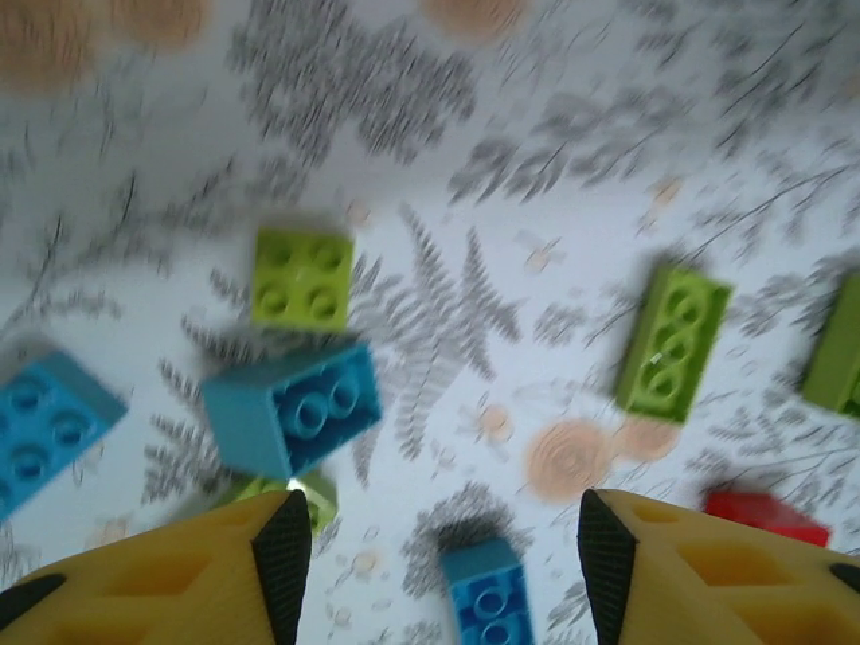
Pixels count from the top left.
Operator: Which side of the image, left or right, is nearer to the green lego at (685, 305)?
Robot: Right
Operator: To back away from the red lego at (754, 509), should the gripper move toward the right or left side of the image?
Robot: Left
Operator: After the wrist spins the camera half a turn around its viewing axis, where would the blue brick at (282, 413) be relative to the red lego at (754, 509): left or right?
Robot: Right
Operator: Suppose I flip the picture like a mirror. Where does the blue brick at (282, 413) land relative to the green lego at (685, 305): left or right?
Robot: Right
